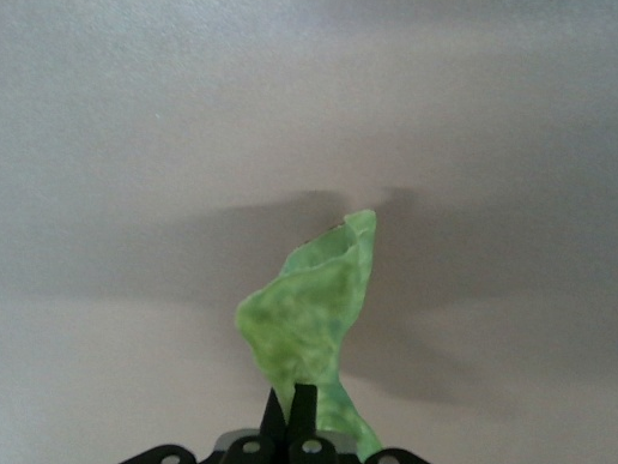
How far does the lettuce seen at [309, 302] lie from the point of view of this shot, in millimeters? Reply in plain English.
Along the camera's viewing axis, the lettuce seen at [309, 302] is 157 mm out.
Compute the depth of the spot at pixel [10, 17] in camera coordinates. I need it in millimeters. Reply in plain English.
The camera sees the spot at pixel [10, 17] at a depth of 177 mm.
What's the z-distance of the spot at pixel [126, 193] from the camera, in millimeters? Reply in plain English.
The depth of the spot at pixel [126, 193] is 208 mm.
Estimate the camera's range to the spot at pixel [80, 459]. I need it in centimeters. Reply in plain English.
The spot at pixel [80, 459] appears at a camera distance of 30.5 cm.
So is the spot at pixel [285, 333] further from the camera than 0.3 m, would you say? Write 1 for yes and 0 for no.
0
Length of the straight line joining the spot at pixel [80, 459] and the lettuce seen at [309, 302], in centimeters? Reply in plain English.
The spot at pixel [80, 459] and the lettuce seen at [309, 302] sit about 24.8 cm from each other.
